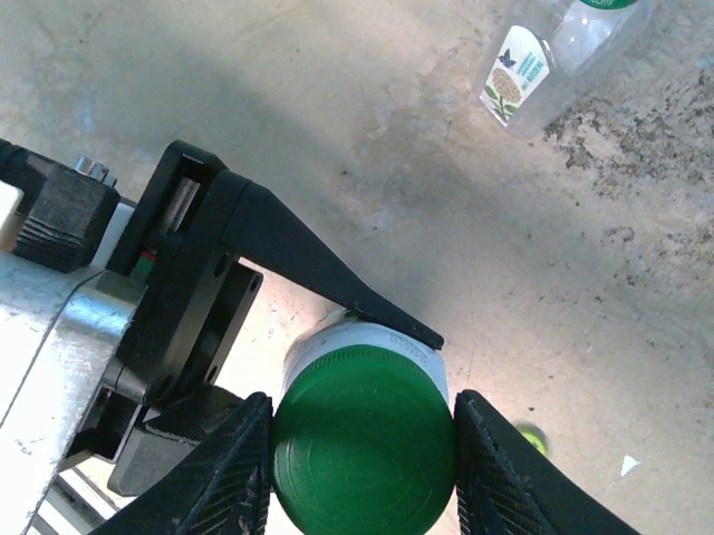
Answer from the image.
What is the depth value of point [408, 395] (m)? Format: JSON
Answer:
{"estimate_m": 0.090}
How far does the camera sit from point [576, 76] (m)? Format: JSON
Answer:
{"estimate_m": 0.228}
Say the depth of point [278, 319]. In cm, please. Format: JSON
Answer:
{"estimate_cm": 29.3}
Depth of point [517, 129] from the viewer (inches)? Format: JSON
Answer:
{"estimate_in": 11.7}
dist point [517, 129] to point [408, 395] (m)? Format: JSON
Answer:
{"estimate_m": 0.260}
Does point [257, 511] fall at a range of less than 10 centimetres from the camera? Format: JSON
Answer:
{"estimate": true}
